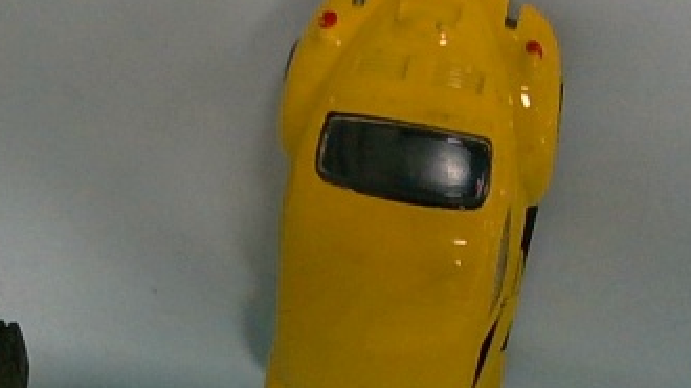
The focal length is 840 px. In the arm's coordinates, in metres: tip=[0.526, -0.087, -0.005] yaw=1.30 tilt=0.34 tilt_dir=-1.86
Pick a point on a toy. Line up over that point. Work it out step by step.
Toy: pixel (419, 225)
Going straight down, the gripper lands at: (404, 189)
Error right in the image: about 0.004 m
Error up in the image: about -0.005 m
Image right, in the arm's axes = (cos(yaw), sin(yaw)) = (cos(1.30), sin(1.30)) = (0.267, 0.964)
Image up, in the arm's axes = (-sin(yaw), cos(yaw)) = (-0.964, 0.267)
Move = error right * image right + error up * image up = 0.004 * (0.267, 0.964) + (-0.005) * (-0.964, 0.267) = (0.006, 0.003) m
Target = tip + move = (0.526, -0.087) + (0.006, 0.003) = (0.532, -0.084) m
Length of the move = sqrt(0.006^2 + 0.003^2) = 0.007 m
Lined up before the move (within 0.02 m)? 0.007 < 0.02, so yes
